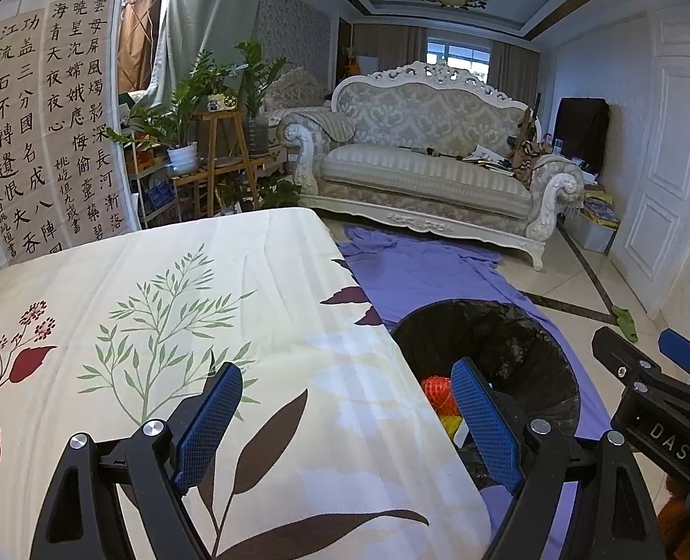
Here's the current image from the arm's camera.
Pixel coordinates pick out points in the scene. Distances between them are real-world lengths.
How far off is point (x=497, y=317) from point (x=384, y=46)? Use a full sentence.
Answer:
The real-world distance between point (x=384, y=46) and point (x=497, y=317) is approximately 6.018 meters.
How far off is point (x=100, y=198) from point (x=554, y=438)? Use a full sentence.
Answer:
The real-world distance between point (x=554, y=438) and point (x=100, y=198) is approximately 1.365 meters.
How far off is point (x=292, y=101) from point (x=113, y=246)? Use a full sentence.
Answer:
The real-world distance between point (x=113, y=246) and point (x=292, y=101) is approximately 3.397 meters.
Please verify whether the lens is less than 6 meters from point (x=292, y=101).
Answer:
Yes.
